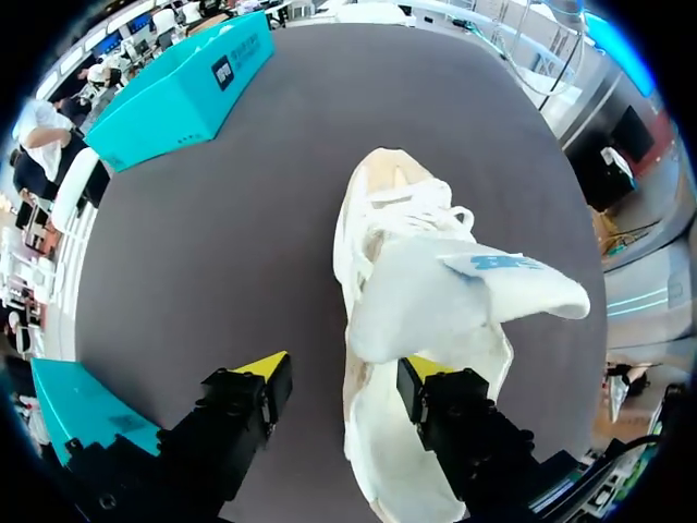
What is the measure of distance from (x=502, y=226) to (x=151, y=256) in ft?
1.428

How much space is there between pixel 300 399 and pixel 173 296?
0.585ft

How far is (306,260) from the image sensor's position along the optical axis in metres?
0.214

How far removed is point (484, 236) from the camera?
0.710 feet

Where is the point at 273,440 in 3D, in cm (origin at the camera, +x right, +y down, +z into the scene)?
(-6.9, 16.7, 16.7)

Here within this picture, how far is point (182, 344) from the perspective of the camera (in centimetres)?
19.2

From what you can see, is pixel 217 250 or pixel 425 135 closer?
pixel 217 250

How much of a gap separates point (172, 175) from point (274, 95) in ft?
0.690

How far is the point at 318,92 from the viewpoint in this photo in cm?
28.9

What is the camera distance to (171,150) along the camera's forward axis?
27.1 cm

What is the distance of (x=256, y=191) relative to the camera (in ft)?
0.780

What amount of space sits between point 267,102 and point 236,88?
0.083 m

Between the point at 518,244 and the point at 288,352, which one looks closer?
the point at 288,352

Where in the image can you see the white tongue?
(436, 295)

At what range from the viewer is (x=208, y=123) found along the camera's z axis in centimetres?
24.4

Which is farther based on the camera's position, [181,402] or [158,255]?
[158,255]

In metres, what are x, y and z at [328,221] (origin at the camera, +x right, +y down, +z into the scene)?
(-0.018, -0.045, 0.224)

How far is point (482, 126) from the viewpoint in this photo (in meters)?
0.265
